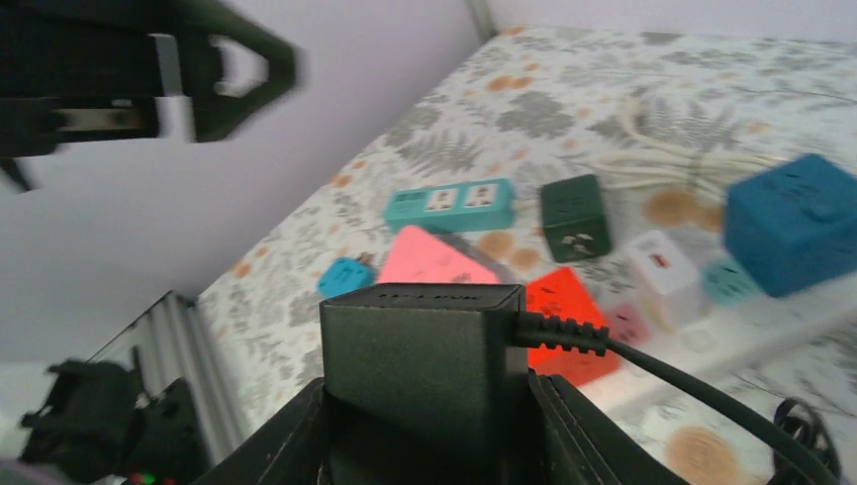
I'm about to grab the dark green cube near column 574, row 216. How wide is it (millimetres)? 52 mm.
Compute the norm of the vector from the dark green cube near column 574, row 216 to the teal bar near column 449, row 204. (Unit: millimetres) 161 mm.
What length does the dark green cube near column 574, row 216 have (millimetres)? 75 mm.
